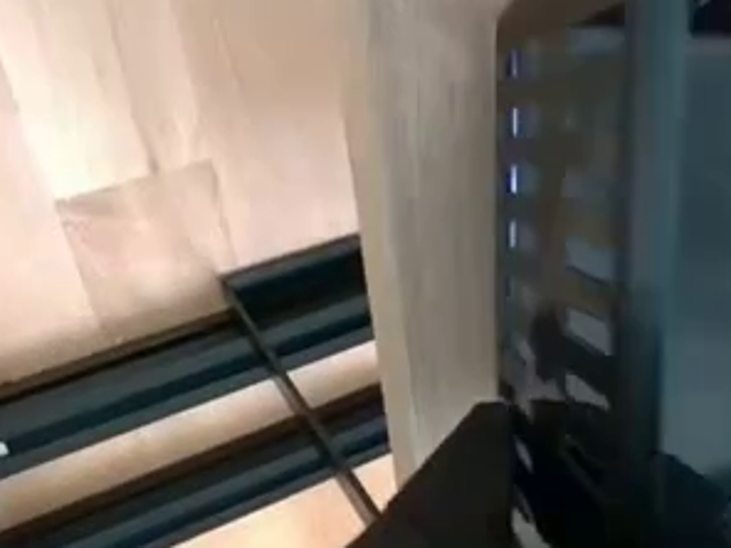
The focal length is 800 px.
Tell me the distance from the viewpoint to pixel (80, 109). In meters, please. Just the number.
0.236

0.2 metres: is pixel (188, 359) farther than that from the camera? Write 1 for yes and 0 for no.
1

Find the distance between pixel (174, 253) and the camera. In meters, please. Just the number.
0.264

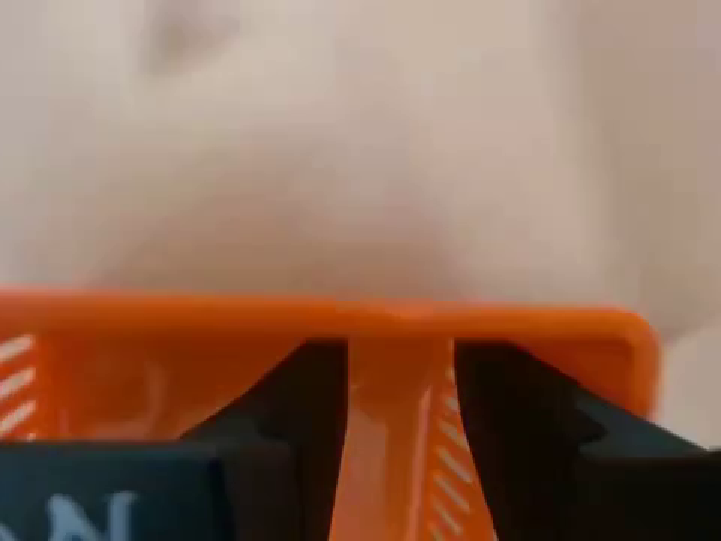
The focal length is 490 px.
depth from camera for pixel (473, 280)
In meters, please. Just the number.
0.129

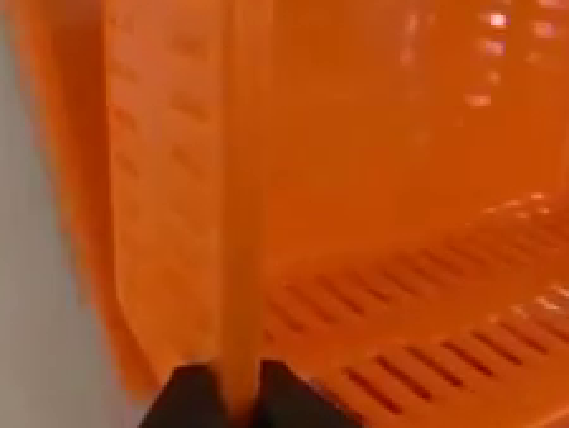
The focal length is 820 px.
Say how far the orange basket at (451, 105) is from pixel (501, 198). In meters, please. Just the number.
0.030

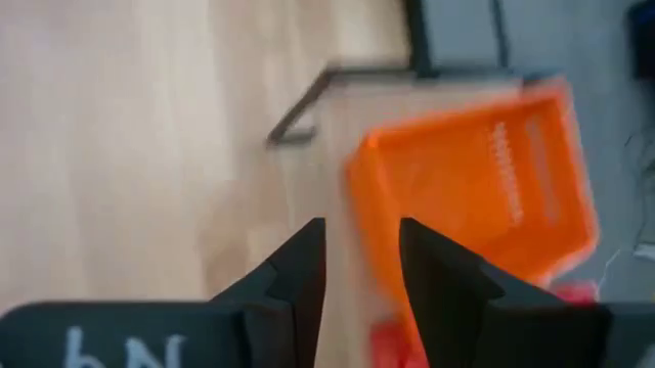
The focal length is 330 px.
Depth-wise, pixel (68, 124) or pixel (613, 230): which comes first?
pixel (68, 124)

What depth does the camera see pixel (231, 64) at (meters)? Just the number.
0.346

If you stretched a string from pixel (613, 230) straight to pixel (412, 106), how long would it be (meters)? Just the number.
1.321

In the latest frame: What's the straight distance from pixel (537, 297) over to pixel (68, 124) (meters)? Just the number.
0.358

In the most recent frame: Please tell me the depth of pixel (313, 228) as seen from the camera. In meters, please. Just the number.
0.099

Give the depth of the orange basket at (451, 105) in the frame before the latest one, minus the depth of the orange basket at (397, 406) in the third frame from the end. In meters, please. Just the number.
0.070

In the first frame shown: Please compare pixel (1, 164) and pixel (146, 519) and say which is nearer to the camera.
pixel (1, 164)

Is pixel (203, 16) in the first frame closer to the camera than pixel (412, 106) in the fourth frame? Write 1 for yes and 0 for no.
1

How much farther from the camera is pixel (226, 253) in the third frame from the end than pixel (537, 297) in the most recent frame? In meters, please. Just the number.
0.052

